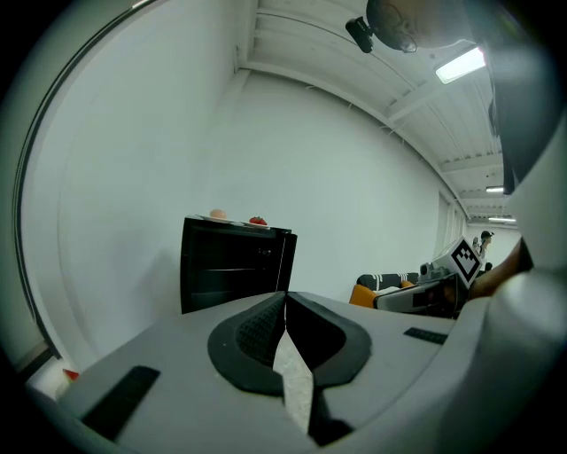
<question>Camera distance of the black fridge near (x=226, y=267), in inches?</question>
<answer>19.1</answer>
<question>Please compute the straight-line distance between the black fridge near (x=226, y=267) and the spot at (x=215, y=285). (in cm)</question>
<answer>22.8</answer>
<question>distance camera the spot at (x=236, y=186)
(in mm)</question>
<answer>1070</answer>
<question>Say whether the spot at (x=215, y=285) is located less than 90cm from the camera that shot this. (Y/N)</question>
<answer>Y</answer>
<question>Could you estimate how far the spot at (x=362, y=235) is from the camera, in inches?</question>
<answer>54.6</answer>
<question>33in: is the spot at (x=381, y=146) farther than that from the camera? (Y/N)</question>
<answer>Y</answer>
